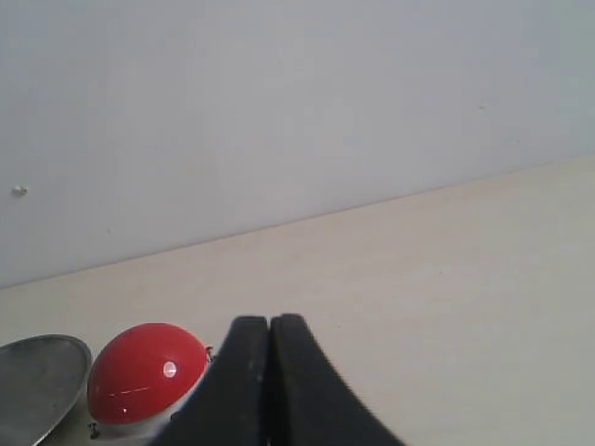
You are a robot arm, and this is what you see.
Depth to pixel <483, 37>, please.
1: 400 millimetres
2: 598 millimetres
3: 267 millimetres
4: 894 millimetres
2: 598 millimetres
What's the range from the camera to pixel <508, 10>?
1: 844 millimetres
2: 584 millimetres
2: 584 millimetres
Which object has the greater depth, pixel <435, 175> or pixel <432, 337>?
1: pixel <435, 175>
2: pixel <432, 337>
1: pixel <435, 175>
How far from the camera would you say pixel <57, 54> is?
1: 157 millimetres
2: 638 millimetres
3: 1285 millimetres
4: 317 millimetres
2: 638 millimetres
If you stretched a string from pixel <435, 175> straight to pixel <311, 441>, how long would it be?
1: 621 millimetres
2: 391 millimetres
1: 621 millimetres
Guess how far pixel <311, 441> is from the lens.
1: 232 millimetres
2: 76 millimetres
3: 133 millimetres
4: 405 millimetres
2: 76 millimetres
